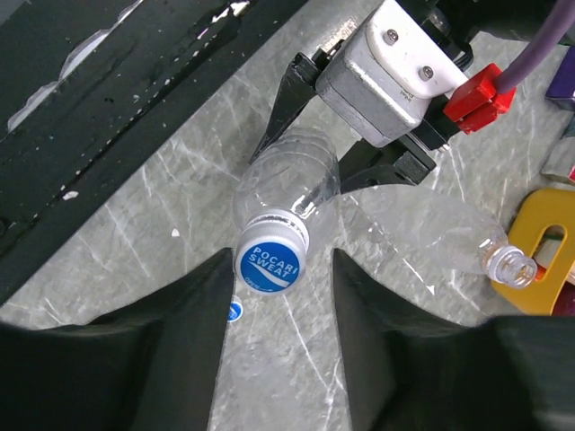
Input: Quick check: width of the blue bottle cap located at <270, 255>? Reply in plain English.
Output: roughly 2.8 cm
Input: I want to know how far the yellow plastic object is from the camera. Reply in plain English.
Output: 49.6 cm, roughly.
